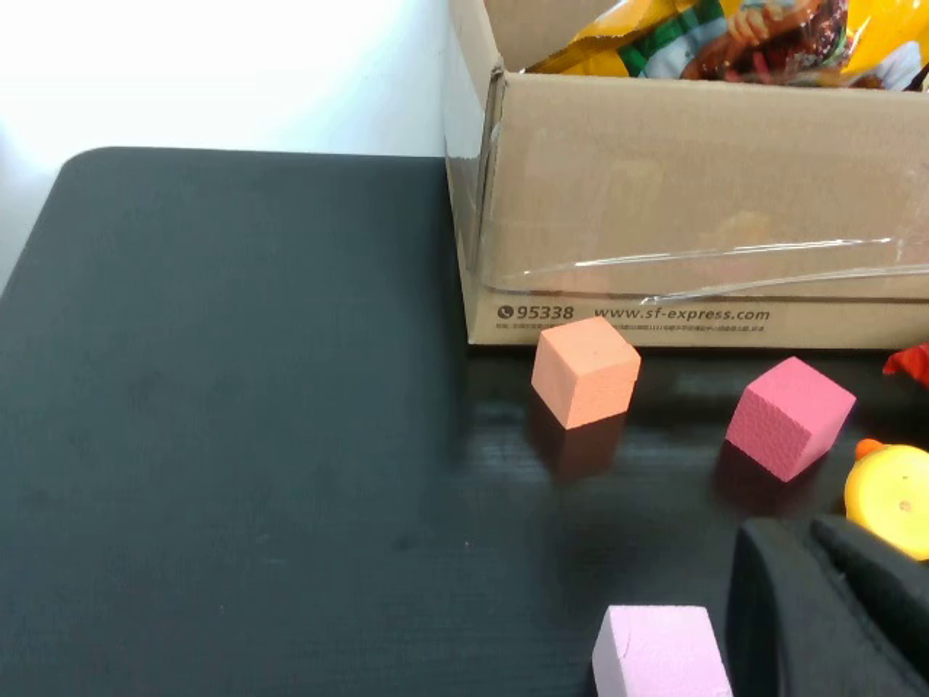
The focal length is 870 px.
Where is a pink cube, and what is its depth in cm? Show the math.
Position in the image: (791, 413)
Opposite edges: (758, 462), (819, 374)
Span in pixels = sqrt((819 - 758)^2 + (462 - 374)^2) = 107 px
Actual span ≈ 5.0 cm
Distance from the camera = focal length * actual span / span in pixels = 870 * 5.0 / 107 = 40.7 cm
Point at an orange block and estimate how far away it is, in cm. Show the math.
Position in the image: (585, 373)
Opposite edges: (533, 387), (637, 355)
Span in pixels = sqrt((637 - 533)^2 + (387 - 355)^2) = 109 px
Actual span ≈ 5.5 cm
Distance from the camera = focal length * actual span / span in pixels = 870 * 5.5 / 109 = 43.9 cm
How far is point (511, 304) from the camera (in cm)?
43.8
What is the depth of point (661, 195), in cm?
39.5
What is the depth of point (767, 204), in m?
0.402
